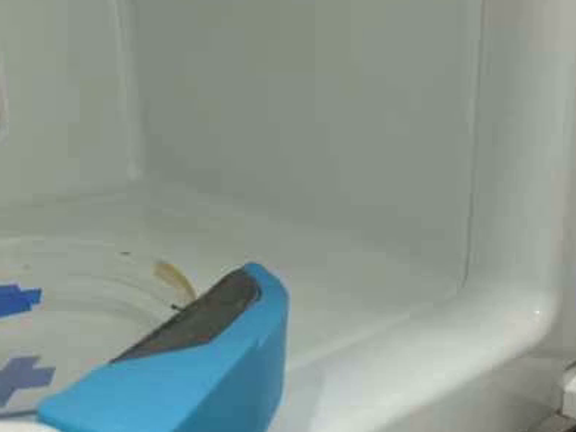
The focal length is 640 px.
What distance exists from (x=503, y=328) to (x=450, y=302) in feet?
0.068

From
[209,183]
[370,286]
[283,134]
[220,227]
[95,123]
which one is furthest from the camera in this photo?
[95,123]

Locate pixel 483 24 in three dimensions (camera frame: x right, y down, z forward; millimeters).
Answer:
(58, -58, 200)

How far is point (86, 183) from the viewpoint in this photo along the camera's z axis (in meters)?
0.385

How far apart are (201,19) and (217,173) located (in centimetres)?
7.8

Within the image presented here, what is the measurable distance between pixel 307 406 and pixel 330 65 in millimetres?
141

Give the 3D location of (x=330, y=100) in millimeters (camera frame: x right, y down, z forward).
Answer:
(17, -46, 259)

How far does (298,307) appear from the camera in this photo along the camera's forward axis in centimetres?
22.2

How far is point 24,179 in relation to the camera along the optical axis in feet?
1.193

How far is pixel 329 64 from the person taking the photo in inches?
10.07

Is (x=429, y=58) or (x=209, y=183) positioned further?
(x=209, y=183)

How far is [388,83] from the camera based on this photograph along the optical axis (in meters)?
0.234

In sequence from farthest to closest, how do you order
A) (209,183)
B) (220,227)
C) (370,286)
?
(209,183) → (220,227) → (370,286)

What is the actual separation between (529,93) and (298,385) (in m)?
0.106

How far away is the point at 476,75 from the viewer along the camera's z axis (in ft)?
0.674

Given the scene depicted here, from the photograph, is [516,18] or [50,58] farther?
[50,58]

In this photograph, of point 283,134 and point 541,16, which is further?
point 283,134

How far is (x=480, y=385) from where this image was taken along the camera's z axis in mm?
189

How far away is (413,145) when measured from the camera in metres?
0.230

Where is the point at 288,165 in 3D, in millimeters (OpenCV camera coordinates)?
(0, -23, 289)

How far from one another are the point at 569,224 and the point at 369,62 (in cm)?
8.8

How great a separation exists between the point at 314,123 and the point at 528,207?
0.320 ft

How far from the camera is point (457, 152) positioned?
0.216 meters
